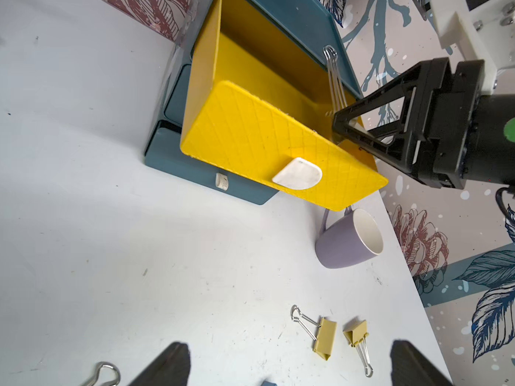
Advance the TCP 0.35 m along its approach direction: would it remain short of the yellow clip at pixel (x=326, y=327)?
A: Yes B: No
B: No
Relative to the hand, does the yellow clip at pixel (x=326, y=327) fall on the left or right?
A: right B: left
A: right
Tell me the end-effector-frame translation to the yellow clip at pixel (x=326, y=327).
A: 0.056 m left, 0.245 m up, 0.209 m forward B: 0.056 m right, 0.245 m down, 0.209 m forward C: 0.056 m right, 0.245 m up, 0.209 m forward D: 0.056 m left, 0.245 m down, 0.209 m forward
B: 0.056 m right, 0.245 m down, 0.209 m forward
